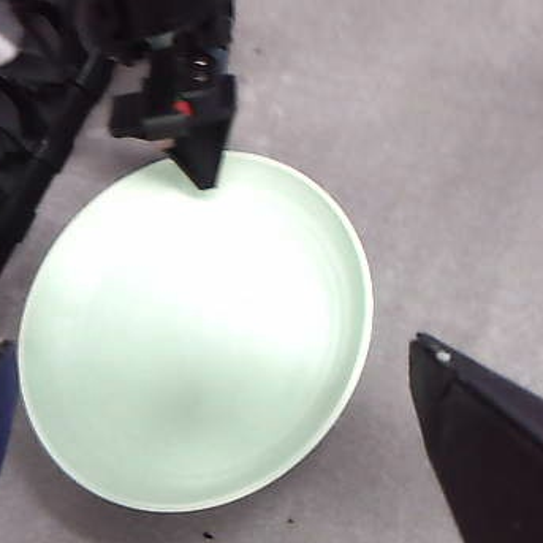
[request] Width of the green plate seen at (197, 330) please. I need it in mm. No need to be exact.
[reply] about 199 mm
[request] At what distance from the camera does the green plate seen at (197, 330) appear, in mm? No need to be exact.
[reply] about 403 mm
